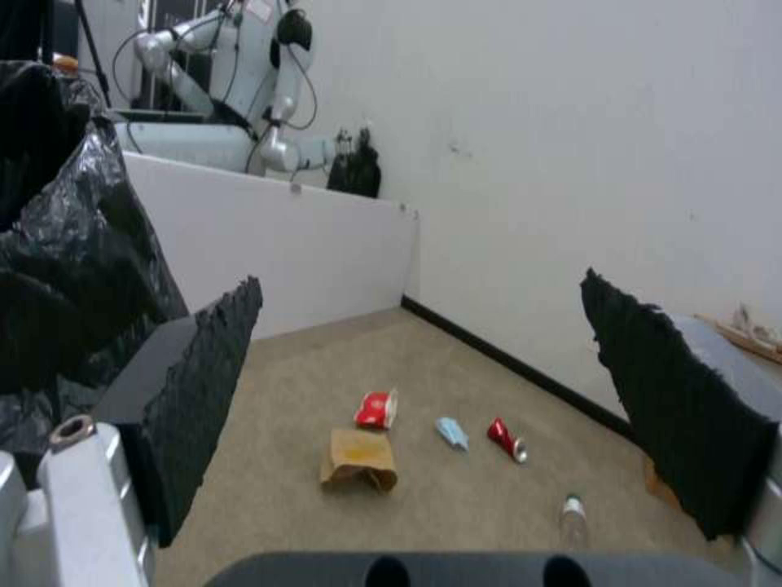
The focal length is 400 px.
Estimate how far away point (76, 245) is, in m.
0.262
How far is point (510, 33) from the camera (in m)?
1.753
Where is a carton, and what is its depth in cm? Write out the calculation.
Position in the image: (376, 409)
Endpoints: (358, 408), (396, 410)
Span in pixels = sqrt((396 - 358)^2 + (410 - 408)^2) = 38 px
Real span ≈ 10.6 cm
Depth = focal length * real span / span in pixels = 400 * 10.6 / 38 = 111.6 cm
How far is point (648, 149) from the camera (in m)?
1.498
